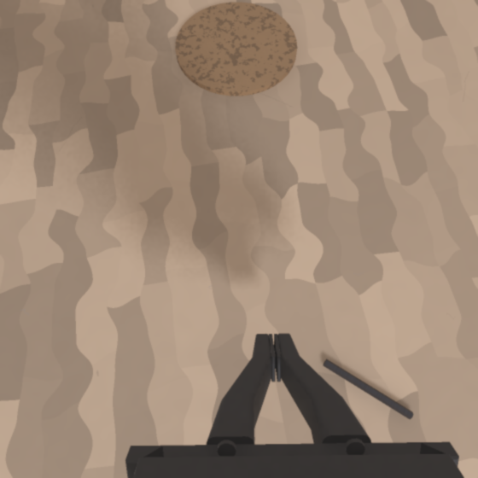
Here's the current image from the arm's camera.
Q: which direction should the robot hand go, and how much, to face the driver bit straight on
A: Right: 0.050 m; down: 0.034 m.
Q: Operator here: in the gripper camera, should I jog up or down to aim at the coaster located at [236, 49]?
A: Up.
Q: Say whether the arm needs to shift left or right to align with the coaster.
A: Left.
